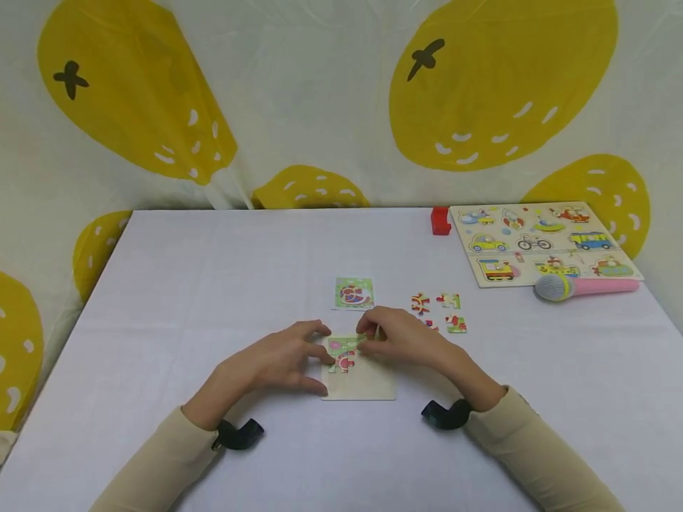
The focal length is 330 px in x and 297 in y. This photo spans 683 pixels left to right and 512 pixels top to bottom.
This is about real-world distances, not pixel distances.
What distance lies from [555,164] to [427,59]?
35.6 cm

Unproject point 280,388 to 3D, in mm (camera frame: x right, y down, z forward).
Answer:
(-80, 194, 438)

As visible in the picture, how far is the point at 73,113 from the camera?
540mm

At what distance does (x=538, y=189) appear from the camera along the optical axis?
2.346 ft

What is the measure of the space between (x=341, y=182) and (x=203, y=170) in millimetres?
274

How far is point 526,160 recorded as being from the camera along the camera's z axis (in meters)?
0.65

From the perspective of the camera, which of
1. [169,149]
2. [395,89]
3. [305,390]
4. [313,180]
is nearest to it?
[305,390]

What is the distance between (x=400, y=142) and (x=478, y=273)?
298 millimetres

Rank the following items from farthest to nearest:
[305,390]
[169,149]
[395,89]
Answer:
[169,149] → [395,89] → [305,390]

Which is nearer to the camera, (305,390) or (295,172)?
(305,390)

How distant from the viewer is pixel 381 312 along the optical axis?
1.604 ft

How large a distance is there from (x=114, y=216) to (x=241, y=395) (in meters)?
0.53

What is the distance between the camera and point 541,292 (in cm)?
58.1

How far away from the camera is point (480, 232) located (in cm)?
68.3

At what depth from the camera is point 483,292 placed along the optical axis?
60.5 centimetres

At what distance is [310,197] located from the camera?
73.7 centimetres

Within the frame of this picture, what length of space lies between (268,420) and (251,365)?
11.9 cm

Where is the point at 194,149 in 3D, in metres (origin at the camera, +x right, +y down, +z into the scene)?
(-0.276, -0.221, 0.614)

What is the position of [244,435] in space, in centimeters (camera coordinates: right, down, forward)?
(-12.6, 25.8, 42.8)

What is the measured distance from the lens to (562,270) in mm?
627

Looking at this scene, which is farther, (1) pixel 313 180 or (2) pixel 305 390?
(1) pixel 313 180

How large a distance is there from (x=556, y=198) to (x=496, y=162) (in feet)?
0.65
